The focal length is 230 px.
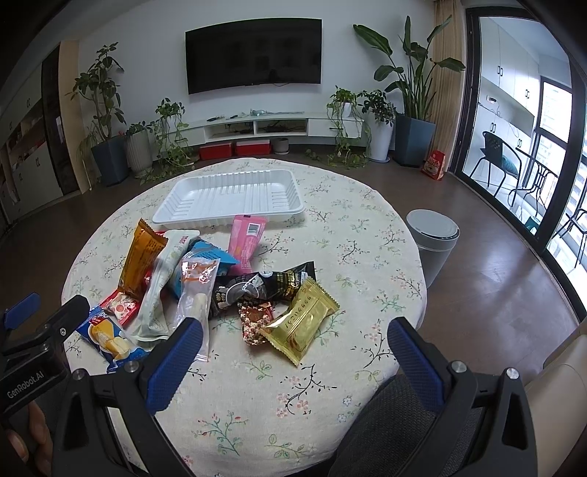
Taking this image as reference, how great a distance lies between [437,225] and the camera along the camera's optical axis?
690mm

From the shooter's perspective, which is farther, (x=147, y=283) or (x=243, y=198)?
(x=243, y=198)

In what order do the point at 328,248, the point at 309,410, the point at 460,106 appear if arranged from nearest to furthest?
the point at 309,410
the point at 328,248
the point at 460,106

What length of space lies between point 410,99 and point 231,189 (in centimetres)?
214.5

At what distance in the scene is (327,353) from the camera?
21.1 cm

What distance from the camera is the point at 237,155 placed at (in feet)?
6.794

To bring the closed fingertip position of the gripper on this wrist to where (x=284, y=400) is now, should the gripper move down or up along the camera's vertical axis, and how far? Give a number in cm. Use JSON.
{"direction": "down", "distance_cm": 9.5}

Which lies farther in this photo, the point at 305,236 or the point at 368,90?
the point at 368,90

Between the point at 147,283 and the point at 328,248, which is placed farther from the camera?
the point at 328,248

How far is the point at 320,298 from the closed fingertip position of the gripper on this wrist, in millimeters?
118

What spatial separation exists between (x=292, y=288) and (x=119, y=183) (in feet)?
8.688

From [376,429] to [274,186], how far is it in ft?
1.598

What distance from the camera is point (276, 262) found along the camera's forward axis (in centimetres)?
31.5

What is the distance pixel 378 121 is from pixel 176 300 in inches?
86.88

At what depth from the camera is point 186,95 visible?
166.9 cm

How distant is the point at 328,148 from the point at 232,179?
1.993 m

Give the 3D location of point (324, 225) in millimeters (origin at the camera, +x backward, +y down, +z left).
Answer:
(-383, -50, -51)

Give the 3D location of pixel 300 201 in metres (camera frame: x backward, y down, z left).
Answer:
(-0.384, -0.092, -0.010)

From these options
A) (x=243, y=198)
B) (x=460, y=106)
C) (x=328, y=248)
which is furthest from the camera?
(x=460, y=106)

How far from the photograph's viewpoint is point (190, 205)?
0.436m

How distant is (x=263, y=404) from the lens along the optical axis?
169 millimetres

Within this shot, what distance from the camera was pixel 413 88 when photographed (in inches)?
60.47

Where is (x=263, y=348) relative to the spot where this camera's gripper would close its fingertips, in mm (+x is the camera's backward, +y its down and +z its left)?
(-87, 60, 33)

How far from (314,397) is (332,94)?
243.9 cm

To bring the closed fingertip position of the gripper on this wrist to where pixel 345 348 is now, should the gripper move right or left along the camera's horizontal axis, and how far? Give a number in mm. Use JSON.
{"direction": "right", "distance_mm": 52}

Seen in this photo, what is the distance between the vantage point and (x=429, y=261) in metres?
0.701

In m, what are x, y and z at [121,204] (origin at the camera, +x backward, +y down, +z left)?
(-1.490, -0.439, 1.496)
